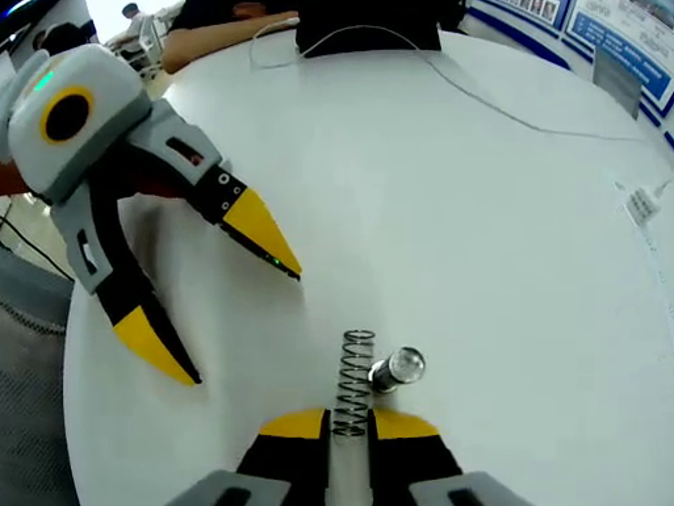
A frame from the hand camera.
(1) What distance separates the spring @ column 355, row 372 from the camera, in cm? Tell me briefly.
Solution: The estimated depth of the spring @ column 355, row 372 from the camera is 12.6 cm.
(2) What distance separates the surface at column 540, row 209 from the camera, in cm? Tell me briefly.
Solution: The estimated depth of the surface at column 540, row 209 from the camera is 17.7 cm.
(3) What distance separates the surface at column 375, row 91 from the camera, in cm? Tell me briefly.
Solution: The estimated depth of the surface at column 375, row 91 from the camera is 25.9 cm.
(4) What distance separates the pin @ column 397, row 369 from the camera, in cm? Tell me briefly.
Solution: The estimated depth of the pin @ column 397, row 369 from the camera is 7.5 cm.
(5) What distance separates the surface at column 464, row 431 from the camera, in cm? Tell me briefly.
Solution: The estimated depth of the surface at column 464, row 431 from the camera is 10.8 cm.
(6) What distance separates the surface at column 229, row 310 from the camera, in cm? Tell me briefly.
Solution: The estimated depth of the surface at column 229, row 310 from the camera is 14.6 cm.
